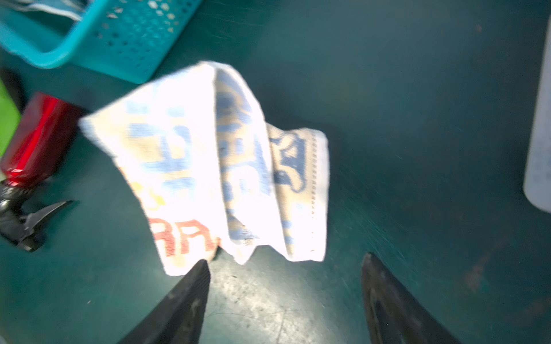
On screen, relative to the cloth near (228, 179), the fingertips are lower.
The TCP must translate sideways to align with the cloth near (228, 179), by 43mm left.
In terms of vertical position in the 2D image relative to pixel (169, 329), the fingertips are further up.
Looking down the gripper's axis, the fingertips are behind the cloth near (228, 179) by 92mm.
